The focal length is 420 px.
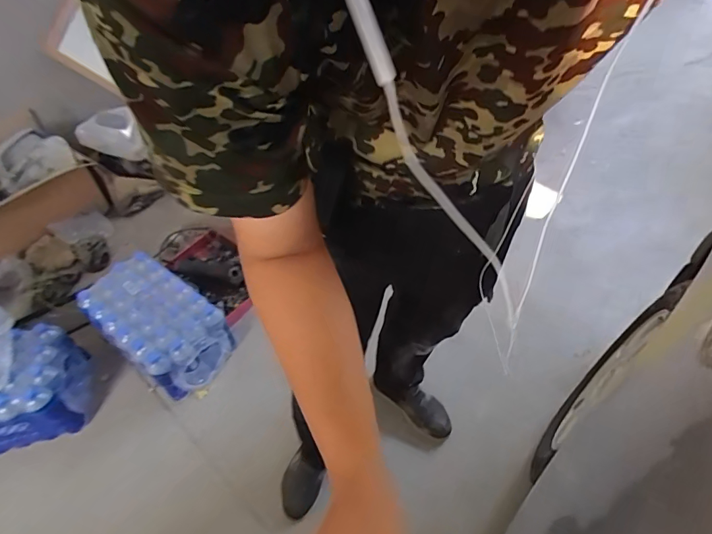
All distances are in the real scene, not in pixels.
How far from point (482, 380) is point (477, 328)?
6.37 inches

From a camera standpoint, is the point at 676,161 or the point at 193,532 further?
the point at 676,161

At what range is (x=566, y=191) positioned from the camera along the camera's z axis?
175.1 centimetres

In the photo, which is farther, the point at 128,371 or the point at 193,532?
the point at 128,371

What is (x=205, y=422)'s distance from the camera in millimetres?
1179

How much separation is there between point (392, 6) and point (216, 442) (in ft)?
3.891

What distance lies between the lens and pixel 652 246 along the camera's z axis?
1.621 m

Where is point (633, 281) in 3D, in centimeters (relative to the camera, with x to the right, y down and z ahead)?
(101.1, 5.2, 153.0)

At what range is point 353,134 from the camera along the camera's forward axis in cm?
46.9

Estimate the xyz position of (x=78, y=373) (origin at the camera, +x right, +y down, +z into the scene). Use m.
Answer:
(-0.758, 0.291, 1.148)

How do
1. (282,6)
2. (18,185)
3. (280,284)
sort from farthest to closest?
(18,185) > (280,284) > (282,6)

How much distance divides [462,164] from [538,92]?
11.6 cm

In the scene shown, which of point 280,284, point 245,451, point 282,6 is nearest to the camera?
point 282,6

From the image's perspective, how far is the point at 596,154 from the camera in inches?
74.20

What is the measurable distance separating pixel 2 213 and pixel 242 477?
111.3cm

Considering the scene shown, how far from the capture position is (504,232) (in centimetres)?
64.5

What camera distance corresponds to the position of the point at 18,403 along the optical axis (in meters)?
0.993

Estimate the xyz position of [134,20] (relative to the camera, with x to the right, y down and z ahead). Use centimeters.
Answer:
(-11.1, -12.3, 21.0)

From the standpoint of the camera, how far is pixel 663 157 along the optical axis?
183.8 centimetres

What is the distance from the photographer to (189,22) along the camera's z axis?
0.691 ft

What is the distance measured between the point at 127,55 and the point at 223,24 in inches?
2.45

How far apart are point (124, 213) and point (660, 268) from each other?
6.737ft

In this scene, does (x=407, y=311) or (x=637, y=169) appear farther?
(x=637, y=169)
